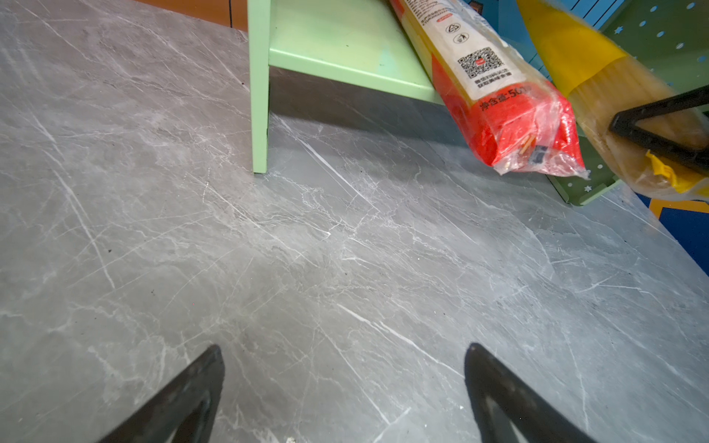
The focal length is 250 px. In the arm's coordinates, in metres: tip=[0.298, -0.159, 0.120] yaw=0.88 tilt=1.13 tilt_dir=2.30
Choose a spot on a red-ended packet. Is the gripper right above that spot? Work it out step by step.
Red-ended packet: pixel (513, 116)
Spot straight below the gripper: (296, 386)
Offset right in the picture ≈ 0.092 m
Offset up in the picture ≈ 0.118 m
Picture right, in the arm's axes = (cos(yaw), sin(yaw)) = (cos(0.88), sin(0.88)) = (0.637, 0.771)
Picture up, in the arm's axes = (-sin(yaw), cos(yaw)) = (-0.771, 0.637)
Move = offset right * picture right + offset up * picture up = 0.092 * (0.637, 0.771) + 0.118 * (-0.771, 0.637) = (-0.032, 0.146) m
New position = tip + move = (0.298, -0.159) + (-0.032, 0.146) = (0.266, -0.013) m
Length of the move = sqrt((-0.032)^2 + 0.146^2) = 0.149 m
Lined up (within 0.02 m)? 0.149 >= 0.02, so no
